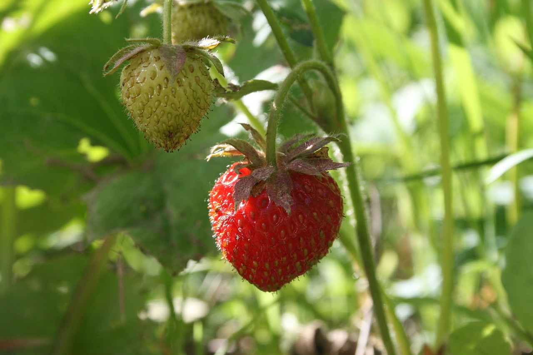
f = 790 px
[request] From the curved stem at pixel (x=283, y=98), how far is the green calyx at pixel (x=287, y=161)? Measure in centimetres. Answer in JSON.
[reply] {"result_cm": 1}
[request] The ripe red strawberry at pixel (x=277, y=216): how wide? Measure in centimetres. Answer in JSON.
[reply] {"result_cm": 2}
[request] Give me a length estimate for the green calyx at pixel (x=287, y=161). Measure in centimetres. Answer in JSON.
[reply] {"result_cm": 2}
